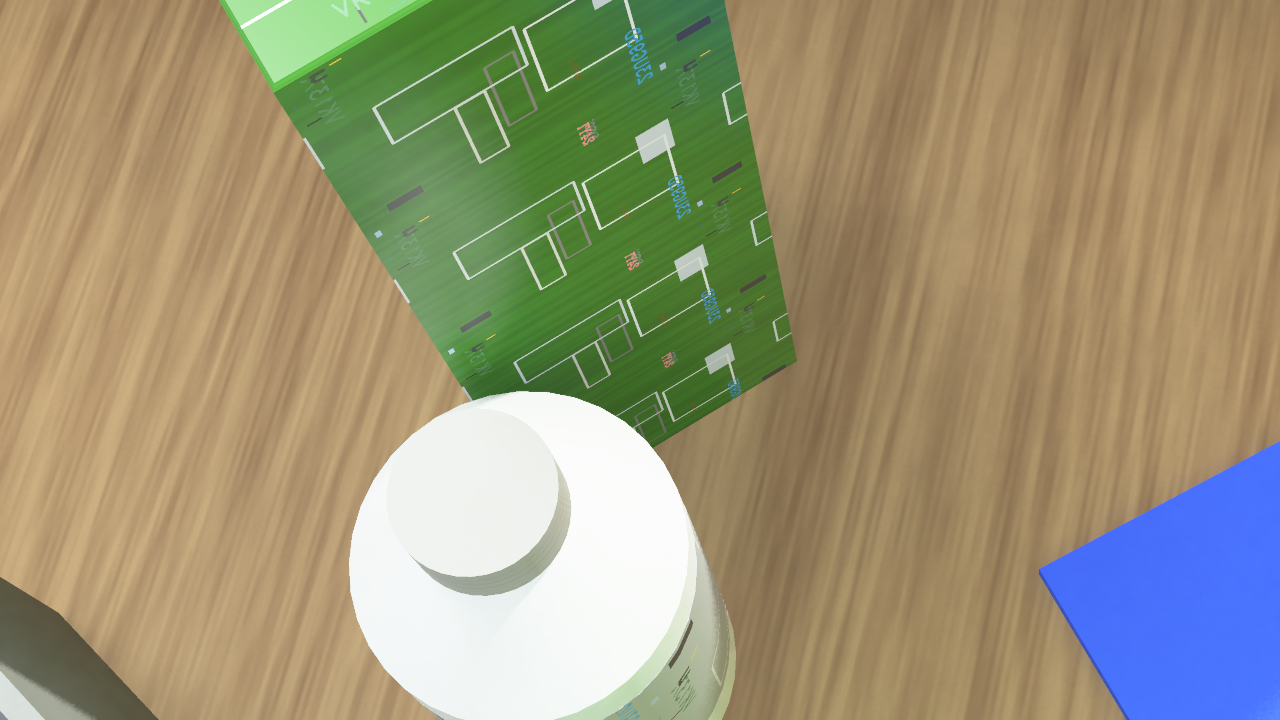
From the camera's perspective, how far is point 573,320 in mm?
421

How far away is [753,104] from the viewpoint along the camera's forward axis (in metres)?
0.53

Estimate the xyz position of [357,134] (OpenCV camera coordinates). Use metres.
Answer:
(-0.043, -0.034, 0.325)

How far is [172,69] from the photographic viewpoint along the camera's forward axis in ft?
1.83

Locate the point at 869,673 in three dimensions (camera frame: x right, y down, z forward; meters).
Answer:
(0.051, 0.070, 0.478)

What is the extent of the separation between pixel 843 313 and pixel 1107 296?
0.06 metres

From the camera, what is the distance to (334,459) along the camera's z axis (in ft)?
1.69

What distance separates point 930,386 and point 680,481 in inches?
2.45

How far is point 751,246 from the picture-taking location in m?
0.44

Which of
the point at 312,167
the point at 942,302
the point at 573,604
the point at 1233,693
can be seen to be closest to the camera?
the point at 573,604

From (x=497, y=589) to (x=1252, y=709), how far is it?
0.603 ft

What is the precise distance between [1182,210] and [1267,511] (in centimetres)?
7.7

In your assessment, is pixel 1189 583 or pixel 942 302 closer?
pixel 1189 583

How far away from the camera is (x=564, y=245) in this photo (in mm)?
392

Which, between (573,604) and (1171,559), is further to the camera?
(1171,559)

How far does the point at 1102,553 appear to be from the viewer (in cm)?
47.6

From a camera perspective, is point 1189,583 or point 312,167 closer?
point 1189,583

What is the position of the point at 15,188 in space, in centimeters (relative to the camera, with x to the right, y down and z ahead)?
(-16.1, -4.4, 55.3)

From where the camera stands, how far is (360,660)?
495 millimetres

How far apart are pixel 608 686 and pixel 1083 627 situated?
13.1 centimetres

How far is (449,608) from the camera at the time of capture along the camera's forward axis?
1.245 feet

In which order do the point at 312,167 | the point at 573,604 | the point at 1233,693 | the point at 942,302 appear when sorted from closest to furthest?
the point at 573,604, the point at 1233,693, the point at 942,302, the point at 312,167

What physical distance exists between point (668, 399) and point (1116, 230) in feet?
0.38
